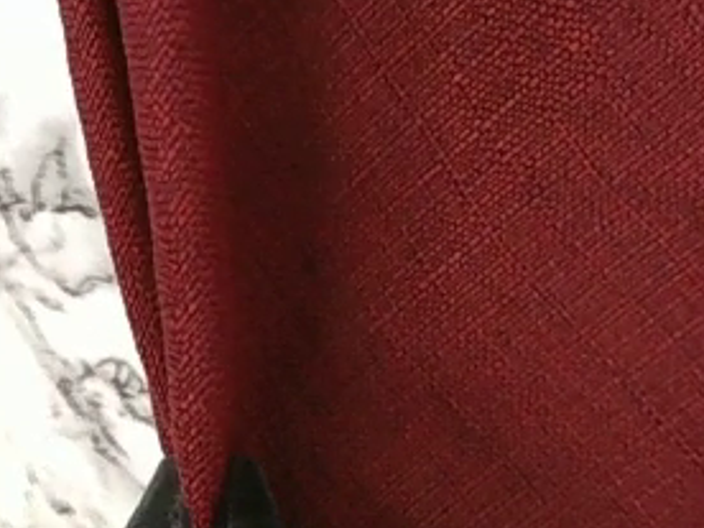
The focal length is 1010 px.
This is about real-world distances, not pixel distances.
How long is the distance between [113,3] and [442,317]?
64 millimetres

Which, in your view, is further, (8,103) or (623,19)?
(8,103)

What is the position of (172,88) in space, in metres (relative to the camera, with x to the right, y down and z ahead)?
(-0.024, -0.023, 0.132)

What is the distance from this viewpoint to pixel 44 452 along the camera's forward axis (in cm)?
17.6

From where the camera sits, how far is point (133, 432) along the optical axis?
16.9 cm

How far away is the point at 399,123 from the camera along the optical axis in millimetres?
140

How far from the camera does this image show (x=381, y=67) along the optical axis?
0.140 meters

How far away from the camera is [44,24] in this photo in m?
0.164

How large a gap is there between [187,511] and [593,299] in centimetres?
6.0

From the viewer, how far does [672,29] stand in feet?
0.425

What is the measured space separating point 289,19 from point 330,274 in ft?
0.117

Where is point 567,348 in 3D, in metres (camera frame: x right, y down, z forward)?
(0.029, 0.012, 0.138)

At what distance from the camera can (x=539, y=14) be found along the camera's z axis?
133mm

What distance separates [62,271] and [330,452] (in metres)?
0.058

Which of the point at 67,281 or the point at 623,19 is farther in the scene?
the point at 67,281

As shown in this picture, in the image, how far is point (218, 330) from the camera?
0.429 ft

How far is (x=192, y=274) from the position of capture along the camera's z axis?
13.0cm

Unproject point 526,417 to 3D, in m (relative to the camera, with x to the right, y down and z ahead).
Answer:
(0.024, 0.021, 0.141)

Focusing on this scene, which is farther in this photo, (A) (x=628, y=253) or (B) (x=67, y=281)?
(B) (x=67, y=281)

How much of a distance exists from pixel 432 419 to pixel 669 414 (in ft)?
0.105

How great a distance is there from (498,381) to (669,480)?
2.6cm
